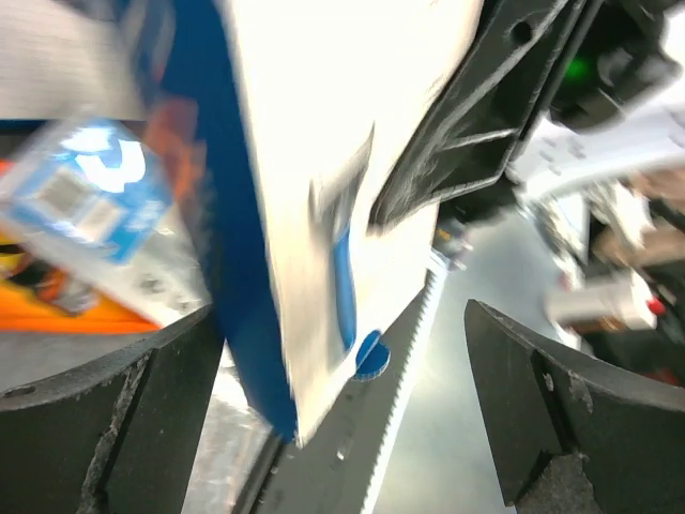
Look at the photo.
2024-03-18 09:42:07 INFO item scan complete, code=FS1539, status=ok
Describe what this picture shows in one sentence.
A blurry white and blue object is held up close to the camera between two dark jaws, with shiny, colourful packaging on the left and a smooth grey surface and clutter on the right.

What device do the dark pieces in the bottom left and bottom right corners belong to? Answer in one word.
Gripper

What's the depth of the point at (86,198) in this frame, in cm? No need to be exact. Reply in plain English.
It's roughly 26 cm from the lens.

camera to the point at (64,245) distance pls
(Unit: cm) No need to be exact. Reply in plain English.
Its depth is about 25 cm.

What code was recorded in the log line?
FS1539

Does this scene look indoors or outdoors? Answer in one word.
Indoors

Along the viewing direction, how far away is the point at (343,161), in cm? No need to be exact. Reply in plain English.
The point at (343,161) sits about 12 cm away.

